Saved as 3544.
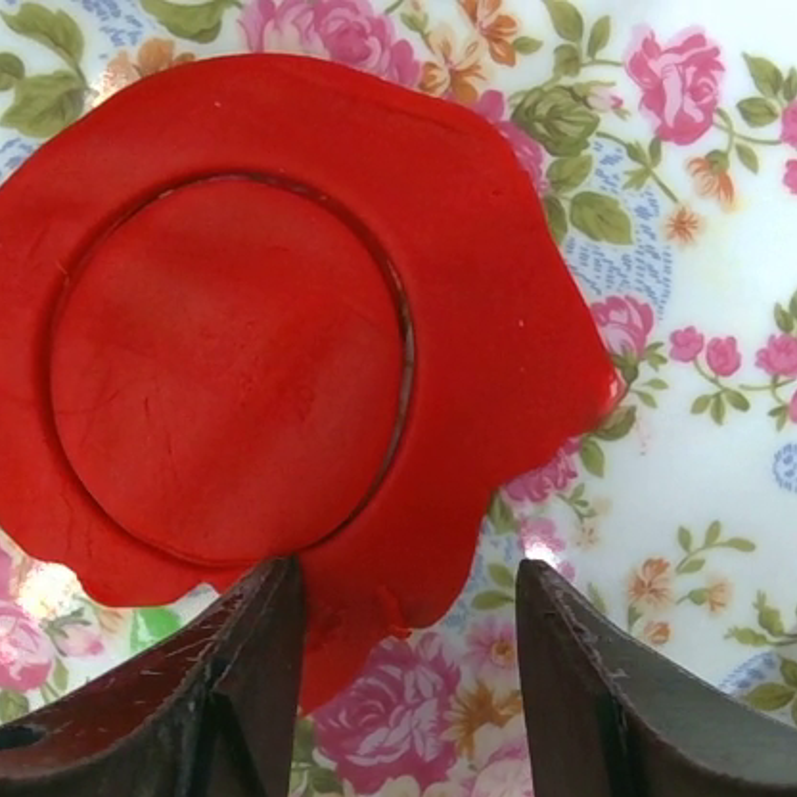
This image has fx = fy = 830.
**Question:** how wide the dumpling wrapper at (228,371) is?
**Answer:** 11.0 centimetres

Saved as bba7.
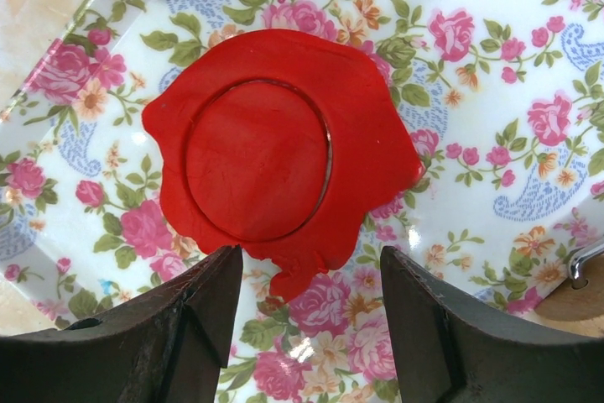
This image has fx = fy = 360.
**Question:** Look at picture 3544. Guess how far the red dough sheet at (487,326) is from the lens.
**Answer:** 14.7 centimetres

